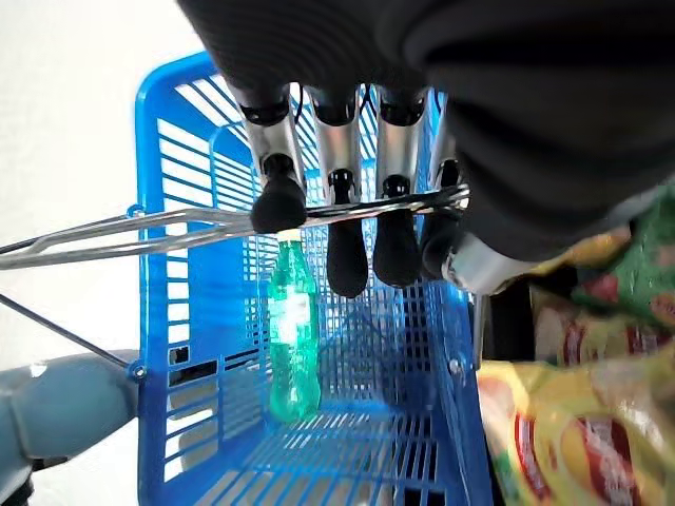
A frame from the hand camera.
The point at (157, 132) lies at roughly 12 inches from the camera.
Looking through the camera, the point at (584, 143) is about 2 inches away.
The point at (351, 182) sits 5 inches from the camera.
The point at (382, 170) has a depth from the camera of 5 inches.
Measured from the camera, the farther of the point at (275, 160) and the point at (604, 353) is the point at (604, 353).
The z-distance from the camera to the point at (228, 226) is 5 inches.
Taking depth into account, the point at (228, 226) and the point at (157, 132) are 9 inches apart.
